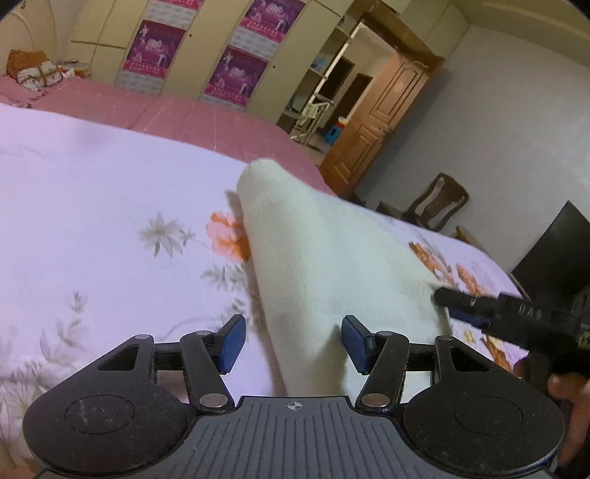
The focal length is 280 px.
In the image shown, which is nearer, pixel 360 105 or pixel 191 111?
pixel 191 111

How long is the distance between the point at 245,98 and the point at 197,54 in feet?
1.94

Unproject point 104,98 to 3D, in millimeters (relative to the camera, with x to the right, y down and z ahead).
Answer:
(-1010, -852, 1029)

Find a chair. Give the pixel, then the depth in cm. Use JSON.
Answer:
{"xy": [438, 202], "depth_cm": 225.7}

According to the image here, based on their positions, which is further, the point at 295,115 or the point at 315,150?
the point at 315,150

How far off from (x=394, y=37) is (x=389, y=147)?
1.44 metres

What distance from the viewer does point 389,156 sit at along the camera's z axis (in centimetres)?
280.4

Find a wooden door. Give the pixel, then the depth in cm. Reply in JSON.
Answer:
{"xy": [387, 117], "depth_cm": 260.7}

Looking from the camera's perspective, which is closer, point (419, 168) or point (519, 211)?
point (519, 211)

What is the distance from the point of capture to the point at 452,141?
2164 millimetres

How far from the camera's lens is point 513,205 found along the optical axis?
1658 millimetres

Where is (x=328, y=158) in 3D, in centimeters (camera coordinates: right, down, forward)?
(46.6, -132.7, 352.9)

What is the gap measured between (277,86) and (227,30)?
27.12 inches

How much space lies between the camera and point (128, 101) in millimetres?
1117

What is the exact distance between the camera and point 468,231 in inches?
78.42

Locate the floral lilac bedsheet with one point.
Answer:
(110, 221)

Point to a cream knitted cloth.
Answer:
(332,258)

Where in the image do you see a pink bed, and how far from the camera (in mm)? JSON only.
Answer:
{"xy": [184, 114], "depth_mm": 1219}

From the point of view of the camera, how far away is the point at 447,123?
7.216ft

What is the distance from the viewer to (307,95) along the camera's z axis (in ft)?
8.40

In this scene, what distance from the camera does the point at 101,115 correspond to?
87.1cm

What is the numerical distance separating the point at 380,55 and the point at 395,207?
3.96 metres

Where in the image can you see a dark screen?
(552, 254)
